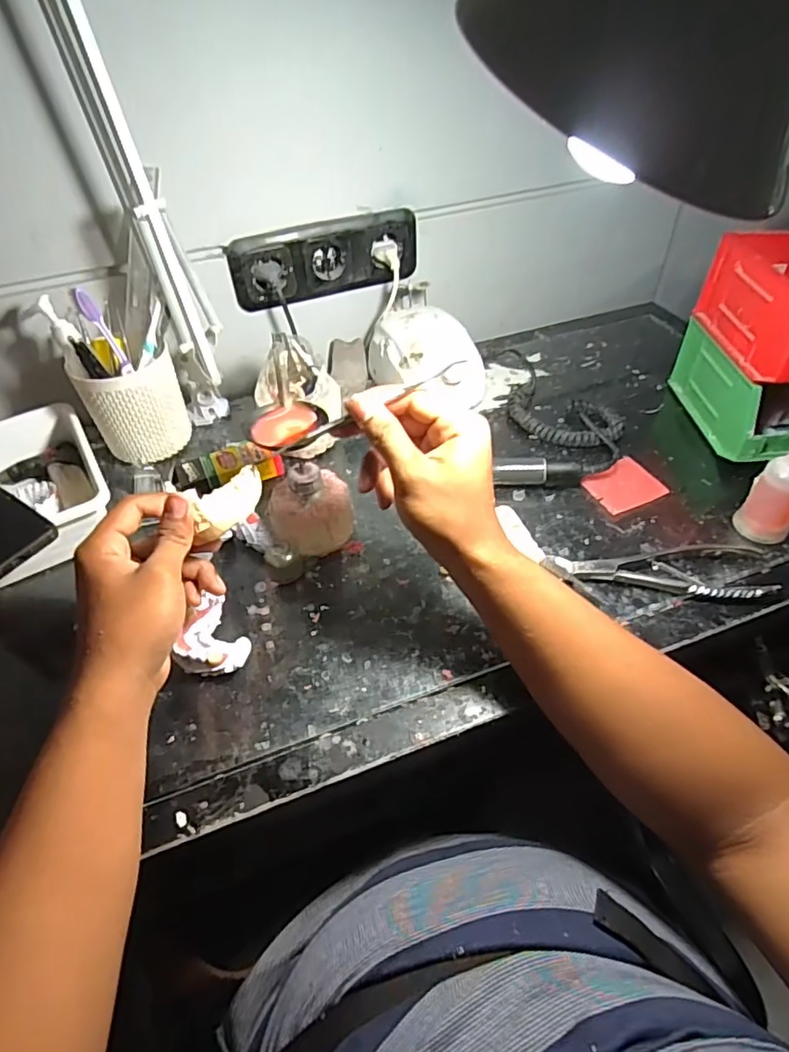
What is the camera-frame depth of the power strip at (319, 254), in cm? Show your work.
Edges: (230, 278), (416, 239)
True span parallel to the image plane ≈ 21.9 cm
Apparent span = √((416 - 230)² + (278 - 239)²) = 190 px
Focal length ≈ 570 px
Distance from the camera = focal length · true span / apparent span = 570 · 21.9 / 190 = 65.7 cm
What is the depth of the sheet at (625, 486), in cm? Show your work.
Edges: (581, 481), (669, 492)
True span parallel to the image plane ≈ 8.8 cm
Apparent span = √((669 - 581)² + (492 - 481)²) = 89 px
Distance from the camera = focal length · true span / apparent span = 570 · 8.8 / 89 = 56.4 cm
